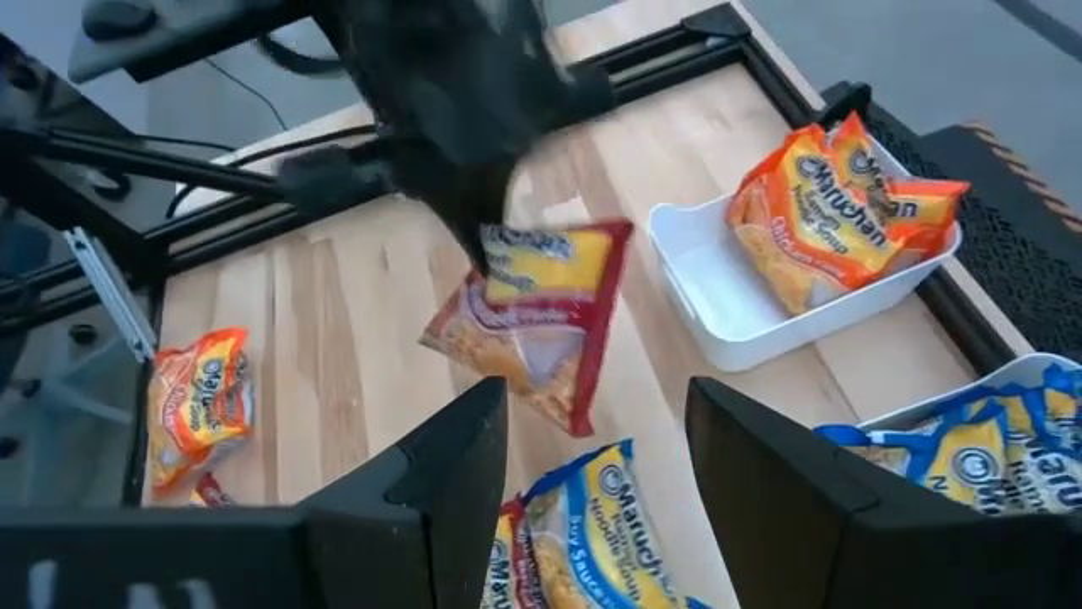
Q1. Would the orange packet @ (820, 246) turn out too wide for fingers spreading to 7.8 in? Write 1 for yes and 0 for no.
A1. 0

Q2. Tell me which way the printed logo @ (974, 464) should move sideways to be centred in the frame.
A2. left

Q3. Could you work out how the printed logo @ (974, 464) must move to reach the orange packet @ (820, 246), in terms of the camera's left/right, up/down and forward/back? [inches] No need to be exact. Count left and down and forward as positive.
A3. [+1, -5, +4]

